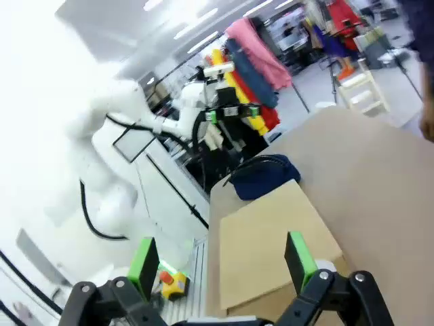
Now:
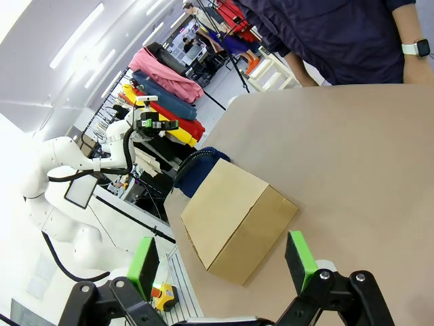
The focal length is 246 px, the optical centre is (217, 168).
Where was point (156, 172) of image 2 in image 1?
[216, 147]
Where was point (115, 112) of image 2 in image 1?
[195, 73]
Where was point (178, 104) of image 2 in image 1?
[262, 87]
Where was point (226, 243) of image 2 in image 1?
[262, 298]
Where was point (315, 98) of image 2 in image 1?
[419, 154]
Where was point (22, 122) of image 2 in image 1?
[100, 51]
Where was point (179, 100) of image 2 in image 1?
[264, 82]
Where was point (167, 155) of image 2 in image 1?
[233, 133]
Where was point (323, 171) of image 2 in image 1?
[401, 255]
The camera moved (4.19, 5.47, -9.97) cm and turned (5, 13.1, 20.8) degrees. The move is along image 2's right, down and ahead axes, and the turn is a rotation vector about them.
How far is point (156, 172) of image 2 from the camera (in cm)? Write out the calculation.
Match in image 1: (216, 147)
Lens distortion: small
Without the rotation = (216, 147) rotated by (-5, -13.1, -20.8) degrees = (156, 180)
Disparity in y = 180 - 172 = 8 px, too small to triangulate
Depth by eye: about 202.8 cm
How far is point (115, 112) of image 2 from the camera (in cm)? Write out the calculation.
Match in image 1: (195, 73)
Lens distortion: too large to triangulate
Depth by eye: about 196.7 cm
